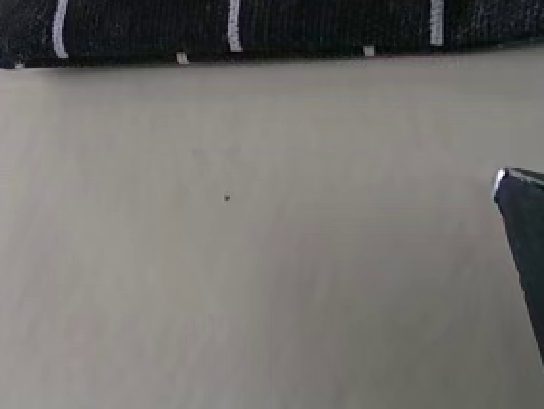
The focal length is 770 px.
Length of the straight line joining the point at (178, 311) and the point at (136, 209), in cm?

2.0cm

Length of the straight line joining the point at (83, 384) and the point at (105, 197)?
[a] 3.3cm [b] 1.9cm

a

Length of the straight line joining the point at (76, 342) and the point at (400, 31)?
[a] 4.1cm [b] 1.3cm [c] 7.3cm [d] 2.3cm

c

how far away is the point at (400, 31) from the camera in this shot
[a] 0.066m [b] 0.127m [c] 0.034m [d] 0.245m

b

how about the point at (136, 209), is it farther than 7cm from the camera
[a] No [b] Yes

b

